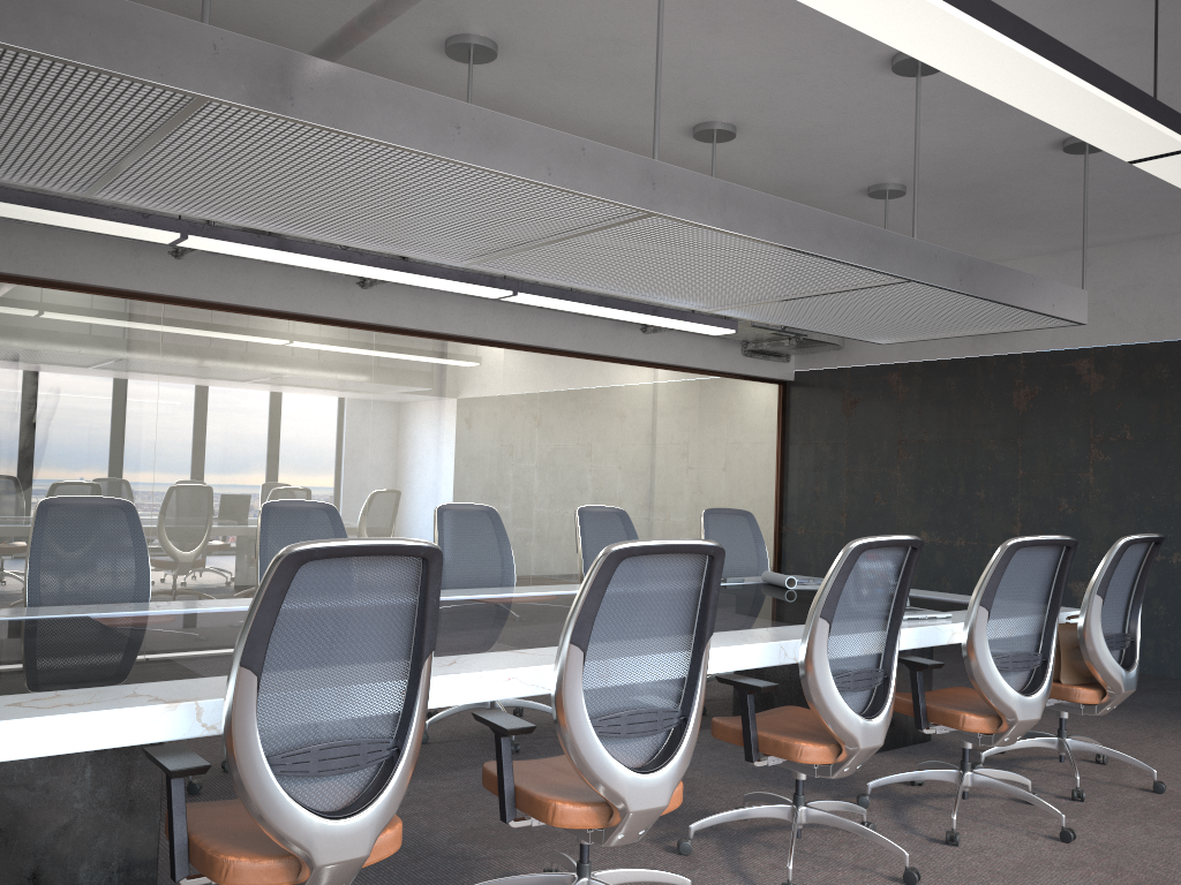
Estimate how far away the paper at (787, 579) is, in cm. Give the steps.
Edges: (760, 576), (820, 585)
True span ≈ 35.2 cm
Apparent span = √((820 − 760)² + (585 − 576)²) = 61 px
Focal length ≈ 1020 px
Depth = focal length × true span ÷ apparent span = 1020 × 35.2 ÷ 61 = 588.6 cm
